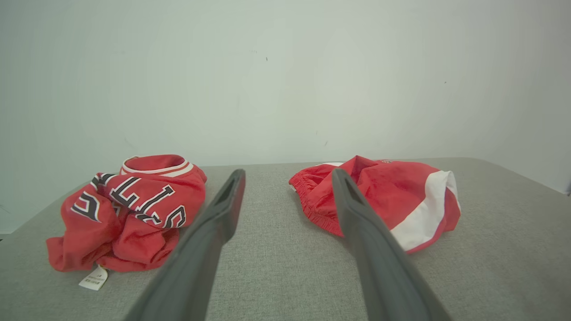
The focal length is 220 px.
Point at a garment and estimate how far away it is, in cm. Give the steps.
Location: (409, 192)
Endpoints: (291, 178), (458, 218)
Size in the image = √((458 - 291)² + (218 - 178)²) = 172 px
True size ≈ 24.3 cm
Depth = focal length × true size / size in the image = 220 × 24.3 / 172 = 31.1 cm
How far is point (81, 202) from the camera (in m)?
0.21
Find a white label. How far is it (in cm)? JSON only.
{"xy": [94, 281], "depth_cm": 23.1}
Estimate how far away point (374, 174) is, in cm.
34.8
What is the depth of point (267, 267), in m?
0.26
